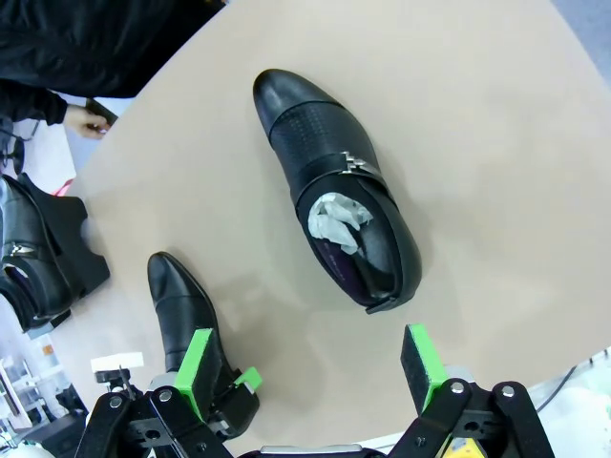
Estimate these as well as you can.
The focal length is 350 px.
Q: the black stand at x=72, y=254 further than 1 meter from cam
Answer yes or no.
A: no
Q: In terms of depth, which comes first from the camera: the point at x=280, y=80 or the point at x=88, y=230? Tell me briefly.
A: It looks like the point at x=280, y=80 is nearer.
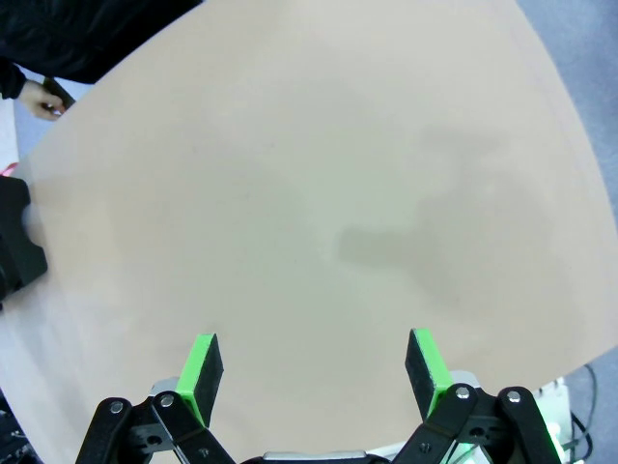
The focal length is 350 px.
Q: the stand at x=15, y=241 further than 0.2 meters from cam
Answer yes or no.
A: yes
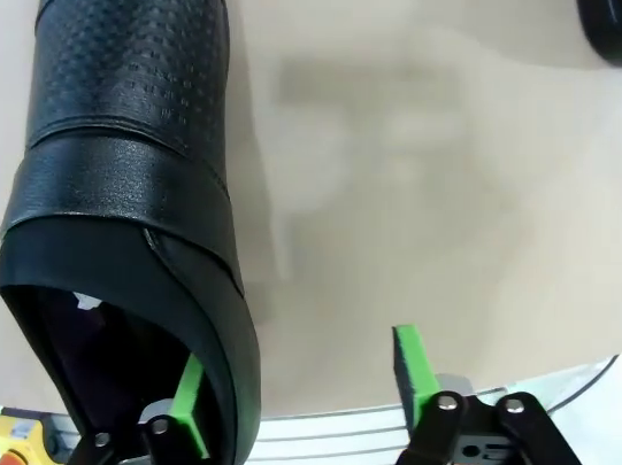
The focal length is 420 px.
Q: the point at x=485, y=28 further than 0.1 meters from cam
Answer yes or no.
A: yes
